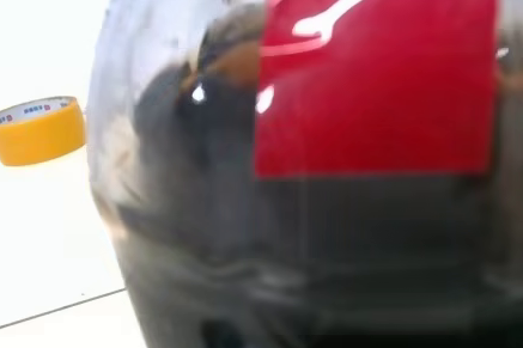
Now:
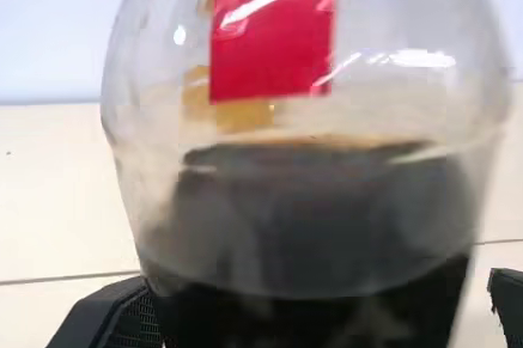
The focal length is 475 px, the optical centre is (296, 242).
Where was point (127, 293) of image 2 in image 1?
on the gripper
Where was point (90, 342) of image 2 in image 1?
on the gripper
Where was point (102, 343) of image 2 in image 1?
on the gripper
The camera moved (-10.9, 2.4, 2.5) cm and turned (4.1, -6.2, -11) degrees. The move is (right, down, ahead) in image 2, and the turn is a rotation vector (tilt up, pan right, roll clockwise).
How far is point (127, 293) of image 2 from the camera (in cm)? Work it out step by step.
In image 1: it moves with the camera, so can't triangulate
Estimated depth ≈ 8.0 cm
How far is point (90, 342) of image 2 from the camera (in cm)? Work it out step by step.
In image 1: it moves with the camera, so can't triangulate
Estimated depth ≈ 6.7 cm
